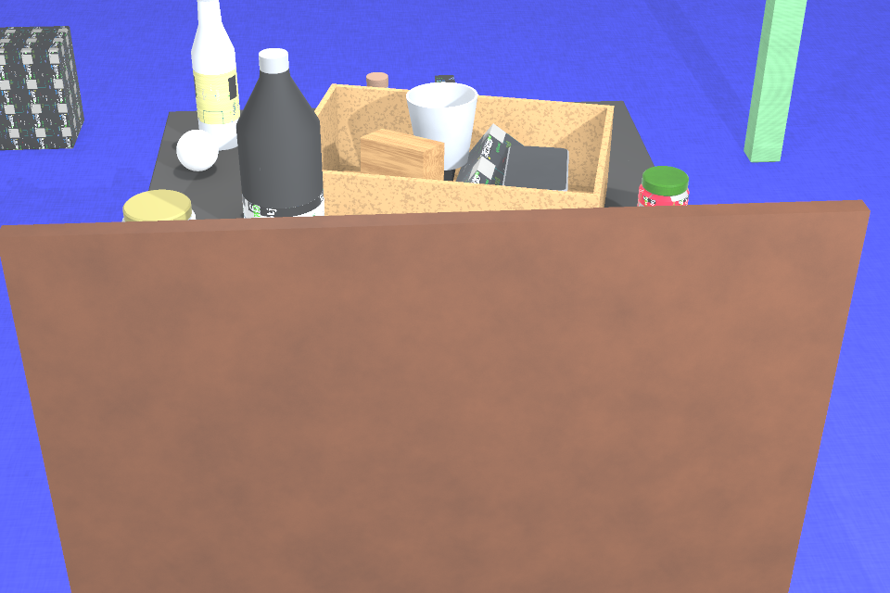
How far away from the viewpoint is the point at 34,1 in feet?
14.75

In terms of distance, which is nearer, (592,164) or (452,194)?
(452,194)

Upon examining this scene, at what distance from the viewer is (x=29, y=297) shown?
1.04 meters

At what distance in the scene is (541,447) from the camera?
3.845 feet

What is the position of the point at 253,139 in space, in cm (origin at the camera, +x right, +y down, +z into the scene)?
(-19.7, -16.2, 129.8)

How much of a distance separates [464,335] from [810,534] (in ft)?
4.40

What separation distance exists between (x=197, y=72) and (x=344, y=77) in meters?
2.22

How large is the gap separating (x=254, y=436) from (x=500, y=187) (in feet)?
1.53

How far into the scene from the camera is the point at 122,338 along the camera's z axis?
42.21 inches

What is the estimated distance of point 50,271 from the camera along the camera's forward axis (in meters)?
1.03

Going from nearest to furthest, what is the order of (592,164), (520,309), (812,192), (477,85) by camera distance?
(520,309) < (592,164) < (812,192) < (477,85)

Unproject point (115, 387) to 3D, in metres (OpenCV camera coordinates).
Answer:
(-0.287, 0.080, 1.099)

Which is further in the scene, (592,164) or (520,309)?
(592,164)

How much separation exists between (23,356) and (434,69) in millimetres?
3034

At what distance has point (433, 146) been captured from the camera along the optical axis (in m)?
1.55

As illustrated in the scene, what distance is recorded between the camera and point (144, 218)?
1.43 meters

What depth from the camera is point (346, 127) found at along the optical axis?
1.73 metres
